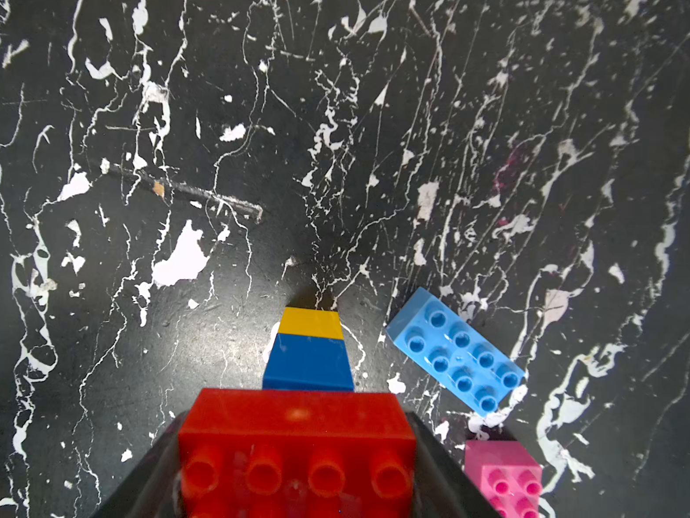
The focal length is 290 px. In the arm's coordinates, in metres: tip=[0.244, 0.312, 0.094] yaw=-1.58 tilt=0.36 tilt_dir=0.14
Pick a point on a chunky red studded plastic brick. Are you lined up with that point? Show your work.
Chunky red studded plastic brick: at (284, 455)
Where the gripper would land: (303, 425)
Error right in the picture: about -0.004 m
Error up in the picture: about 0.003 m
Picture right, in the arm's axes = (cos(yaw), sin(yaw)) = (cos(-1.58), sin(-1.58)) = (-0.009, -1.000)
Picture up, in the arm's axes = (-sin(yaw), cos(yaw)) = (1.000, -0.009)
Move = error right * picture right + error up * picture up = -0.004 * (-0.009, -1.000) + 0.003 * (1.000, -0.009) = (0.003, 0.004) m
Goal = tip + move = (0.244, 0.312) + (0.003, 0.004) = (0.247, 0.316) m
Length of the move = sqrt(0.003^2 + 0.004^2) = 0.005 m
Lined up (within 0.02 m)? 0.005 < 0.02, so yes
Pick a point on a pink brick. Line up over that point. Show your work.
Pink brick: at (501, 467)
Where the gripper would land: (303, 425)
Error right in the picture: about 0.108 m
Error up in the picture: about -0.064 m
Picture right, in the arm's axes = (cos(yaw), sin(yaw)) = (cos(-1.58), sin(-1.58)) = (-0.009, -1.000)
Picture up, in the arm's axes = (-sin(yaw), cos(yaw)) = (1.000, -0.009)
Move = error right * picture right + error up * picture up = 0.108 * (-0.009, -1.000) + (-0.064) * (1.000, -0.009) = (-0.065, -0.107) m
Goal = tip + move = (0.244, 0.312) + (-0.065, -0.107) = (0.179, 0.205) m
Length of the move = sqrt((-0.065)^2 + (-0.107)^2) = 0.125 m
Lined up before moving (within 0.02 m)? 0.125 >= 0.02, so no
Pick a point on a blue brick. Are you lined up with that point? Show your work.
Blue brick: at (431, 334)
Where the gripper would land: (303, 425)
Error right in the picture: about 0.064 m
Error up in the picture: about 0.008 m
Picture right, in the arm's axes = (cos(yaw), sin(yaw)) = (cos(-1.58), sin(-1.58)) = (-0.009, -1.000)
Picture up, in the arm's axes = (-sin(yaw), cos(yaw)) = (1.000, -0.009)
Move = error right * picture right + error up * picture up = 0.064 * (-0.009, -1.000) + 0.008 * (1.000, -0.009) = (0.007, -0.064) m
Goal = tip + move = (0.244, 0.312) + (0.007, -0.064) = (0.251, 0.248) m
Length of the move = sqrt(0.007^2 + (-0.064)^2) = 0.064 m
Lined up (within 0.02 m)? 0.064 >= 0.02, so no
